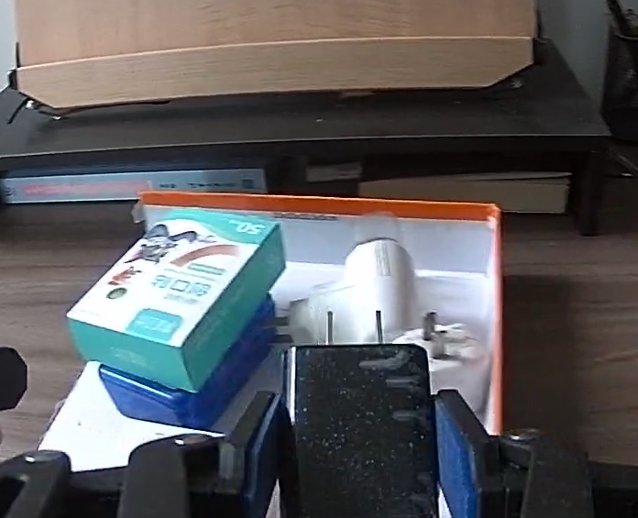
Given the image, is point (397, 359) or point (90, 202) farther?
point (90, 202)

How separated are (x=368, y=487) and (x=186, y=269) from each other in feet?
0.743

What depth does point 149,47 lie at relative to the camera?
47.6cm

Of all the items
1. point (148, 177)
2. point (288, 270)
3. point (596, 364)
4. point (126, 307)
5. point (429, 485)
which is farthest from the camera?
point (148, 177)

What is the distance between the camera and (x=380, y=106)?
0.451 metres

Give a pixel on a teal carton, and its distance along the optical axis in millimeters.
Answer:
(180, 303), 314 millimeters

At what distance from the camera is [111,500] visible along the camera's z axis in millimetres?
88

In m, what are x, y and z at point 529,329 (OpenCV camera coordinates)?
(0.120, 0.041, 0.377)

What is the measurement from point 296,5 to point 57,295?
10.18 inches

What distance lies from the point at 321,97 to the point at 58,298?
0.746 ft

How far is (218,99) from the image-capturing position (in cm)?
48.4

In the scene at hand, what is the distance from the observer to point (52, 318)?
42.2cm

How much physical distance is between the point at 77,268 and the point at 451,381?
0.286m

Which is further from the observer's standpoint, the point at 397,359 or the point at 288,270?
the point at 288,270

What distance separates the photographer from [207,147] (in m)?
0.436

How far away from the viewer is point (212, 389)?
1.077 feet

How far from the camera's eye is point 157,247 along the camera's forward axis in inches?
13.97

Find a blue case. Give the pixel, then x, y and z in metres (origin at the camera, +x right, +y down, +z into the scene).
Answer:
(184, 395), at (-0.063, 0.064, 0.313)

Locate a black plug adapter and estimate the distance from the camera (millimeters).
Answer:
(360, 441), 130 millimeters

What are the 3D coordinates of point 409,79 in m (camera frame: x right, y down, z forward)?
(0.061, -0.122, 0.450)
